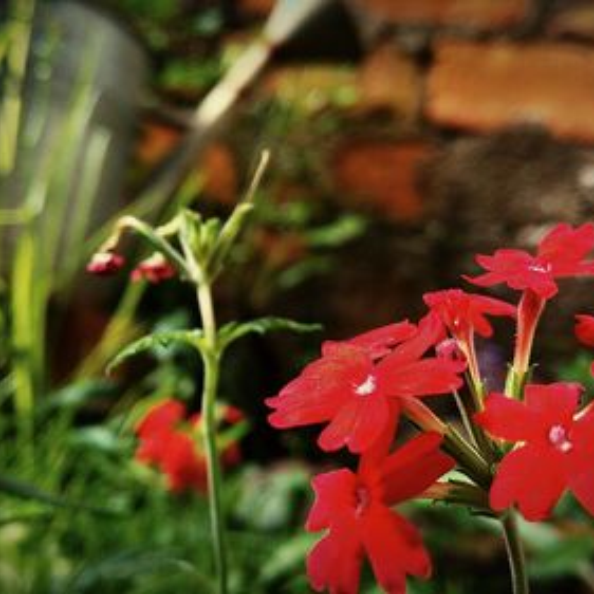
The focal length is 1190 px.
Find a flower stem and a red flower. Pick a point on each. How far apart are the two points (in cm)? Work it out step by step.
Flower stem: at (210, 430), depth ≈ 15.8 cm
Red flower: at (362, 390), depth ≈ 13.0 cm
Difference across the image ≈ 2.0 cm
Depth difference = 15.8 − 13.0 = 2.8 cm
Straight-line distance = √(difference across the image² + depth difference²) = √(2.0² + 2.8²) = 3.4 cm
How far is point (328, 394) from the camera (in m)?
0.132
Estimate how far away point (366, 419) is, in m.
0.127
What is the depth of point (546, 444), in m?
0.122
